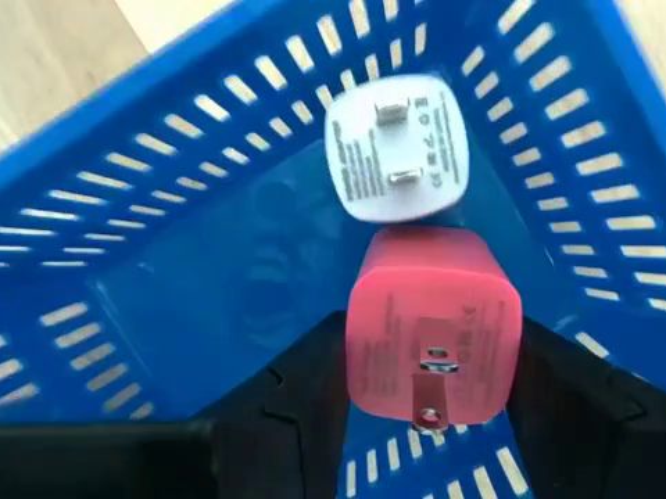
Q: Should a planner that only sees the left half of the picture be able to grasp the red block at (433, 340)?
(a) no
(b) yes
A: a
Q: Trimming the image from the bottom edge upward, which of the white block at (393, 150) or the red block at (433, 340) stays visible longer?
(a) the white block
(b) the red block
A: a
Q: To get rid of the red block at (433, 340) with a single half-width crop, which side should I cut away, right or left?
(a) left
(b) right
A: b
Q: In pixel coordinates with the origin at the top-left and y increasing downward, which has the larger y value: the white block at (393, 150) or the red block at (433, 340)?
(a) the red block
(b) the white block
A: a
